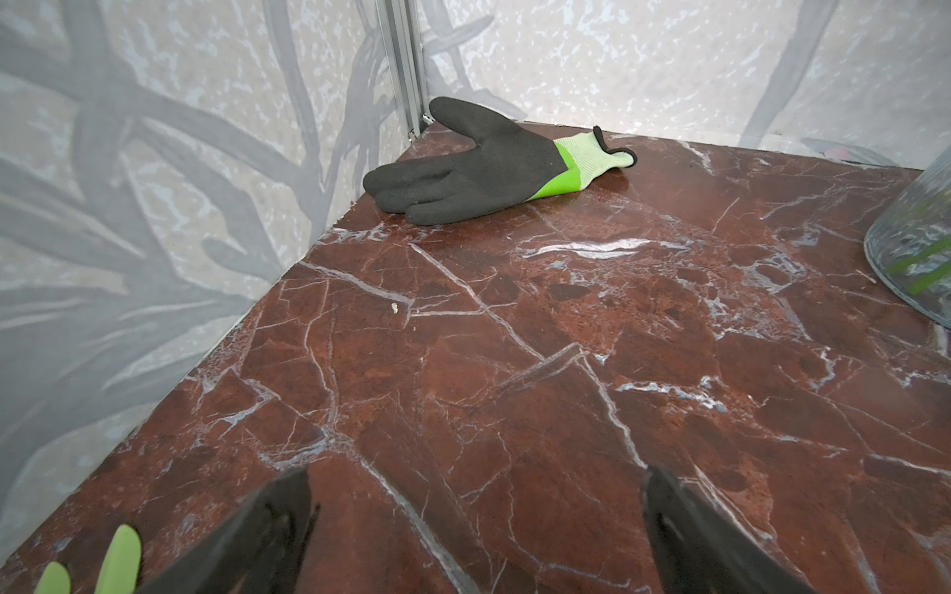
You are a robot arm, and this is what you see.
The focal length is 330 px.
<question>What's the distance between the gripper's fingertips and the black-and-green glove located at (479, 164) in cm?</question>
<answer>About 26.6 centimetres straight-line.</answer>
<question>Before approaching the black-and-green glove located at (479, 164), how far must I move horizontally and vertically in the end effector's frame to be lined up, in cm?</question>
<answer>Shift 0.5 centimetres to the right and 5.1 centimetres up.</answer>
